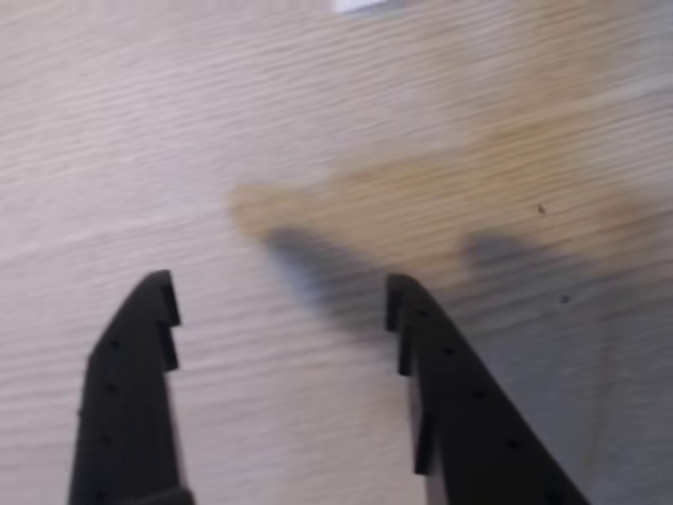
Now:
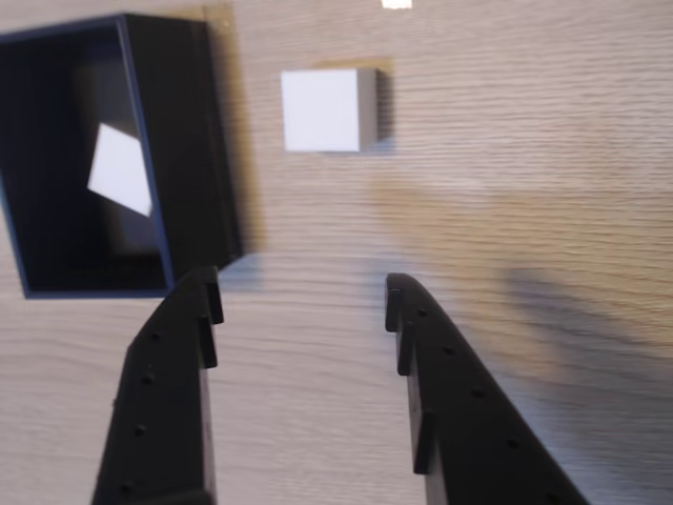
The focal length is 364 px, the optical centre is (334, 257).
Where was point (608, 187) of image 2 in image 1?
[194, 222]
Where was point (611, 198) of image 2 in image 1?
[200, 231]
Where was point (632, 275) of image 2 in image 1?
[236, 298]
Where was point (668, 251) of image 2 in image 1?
[260, 272]
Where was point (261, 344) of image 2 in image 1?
out of view
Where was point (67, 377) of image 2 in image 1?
out of view
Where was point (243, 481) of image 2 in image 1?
out of view
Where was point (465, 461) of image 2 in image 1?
on the gripper
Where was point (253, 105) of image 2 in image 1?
out of view
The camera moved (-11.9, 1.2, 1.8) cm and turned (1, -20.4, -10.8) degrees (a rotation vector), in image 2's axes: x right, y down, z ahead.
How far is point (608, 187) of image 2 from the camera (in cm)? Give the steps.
Same point in image 1: (194, 222)
Lens distortion: small
Corrected for the turn = (194, 222) rotated by (-1, 20.4, 10.8) degrees = (337, 218)
Disparity in x = 337 − 608 = -271 px
Pixels from centre = 337 − 334 = 3 px
Depth = (focal length × move right − pixels from centre × move ahead) / disparity = (364 × (-11.9) − 3 × 1.8) / (-271) = (-4331.6 − 5.4) / (-271) = -4337 / (-271) = 16.0 cm
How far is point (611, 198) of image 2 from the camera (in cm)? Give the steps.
Same point in image 1: (200, 231)
Lens distortion: small
Corrected for the turn = (200, 231) rotated by (-1, 20.4, 10.8) degrees = (341, 227)
Disparity in x = 341 − 611 = -270 px
Pixels from centre = 341 − 334 = 7 px
Depth = (focal length × move right − pixels from centre × move ahead) / disparity = (364 × (-11.9) − 7 × 1.8) / (-270) = (-4331.6 − 12.6) / (-270) = -4344.2 / (-270) = 16.1 cm
